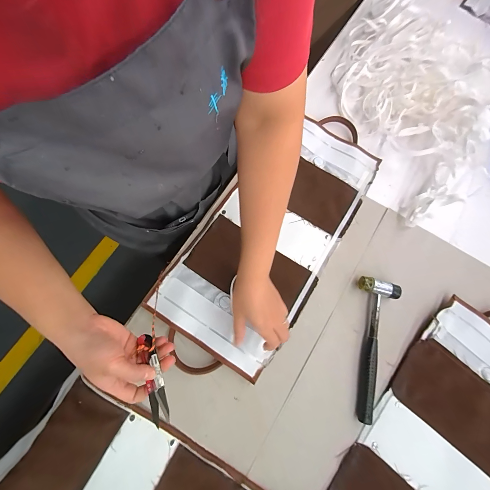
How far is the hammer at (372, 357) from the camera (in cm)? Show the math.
Edge pixels: (370, 276), (369, 424)
Actual size parallel to the image plane ≈ 25.1 cm
Size in the image = √((370 − 369)² + (424 − 276)²) = 148 px
Focal length ≈ 240 px
Depth = focal length × actual size / size in the image = 240 × 25.1 / 148 = 40.7 cm
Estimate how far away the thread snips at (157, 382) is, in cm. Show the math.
Edge pixels: (145, 334), (166, 421)
Actual size parallel to the image plane ≈ 11.1 cm
Size in the image = √((166 − 145)² + (421 − 334)²) = 89 px
Depth = focal length × actual size / size in the image = 240 × 11.1 / 89 = 29.9 cm
